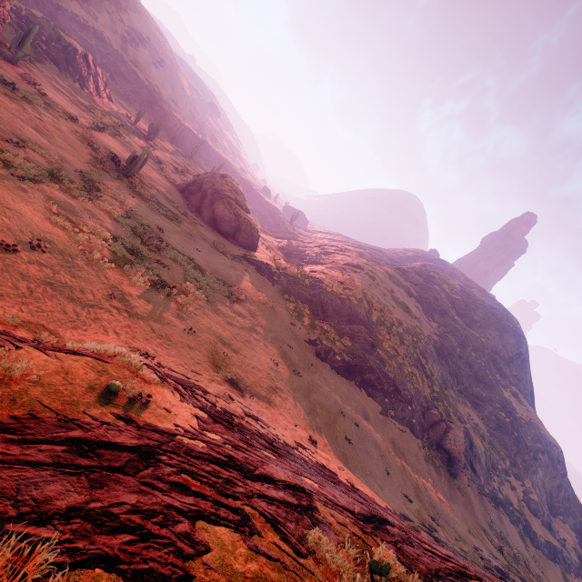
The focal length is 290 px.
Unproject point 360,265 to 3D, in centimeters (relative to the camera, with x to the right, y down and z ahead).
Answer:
(1095, -408, 4581)

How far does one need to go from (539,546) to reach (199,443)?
4455cm

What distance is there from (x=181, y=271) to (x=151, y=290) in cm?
412

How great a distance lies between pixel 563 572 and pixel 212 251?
4902 cm

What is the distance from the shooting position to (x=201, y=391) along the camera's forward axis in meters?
9.89

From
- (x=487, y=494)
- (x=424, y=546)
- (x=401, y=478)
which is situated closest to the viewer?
(x=424, y=546)

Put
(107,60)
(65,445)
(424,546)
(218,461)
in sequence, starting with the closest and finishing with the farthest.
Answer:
(65,445), (218,461), (424,546), (107,60)

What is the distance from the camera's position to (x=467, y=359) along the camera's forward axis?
46.2 meters

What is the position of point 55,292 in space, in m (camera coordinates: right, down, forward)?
(-7.83, 0.05, 9.69)

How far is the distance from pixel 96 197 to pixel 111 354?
1462cm

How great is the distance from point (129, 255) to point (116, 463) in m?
13.4

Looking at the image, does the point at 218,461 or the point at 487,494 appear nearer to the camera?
the point at 218,461

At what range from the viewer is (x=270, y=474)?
542cm

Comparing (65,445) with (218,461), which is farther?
(218,461)

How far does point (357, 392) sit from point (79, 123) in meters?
32.3

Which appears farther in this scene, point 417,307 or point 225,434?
point 417,307

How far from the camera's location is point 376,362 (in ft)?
91.4

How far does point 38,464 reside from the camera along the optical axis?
10.1 ft

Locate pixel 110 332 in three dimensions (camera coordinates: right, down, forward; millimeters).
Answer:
(-6276, 1439, 10117)

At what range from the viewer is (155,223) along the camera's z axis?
66.8 ft

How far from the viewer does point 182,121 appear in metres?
64.9

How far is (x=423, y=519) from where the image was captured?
15.9m

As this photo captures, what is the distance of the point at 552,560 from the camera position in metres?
30.8
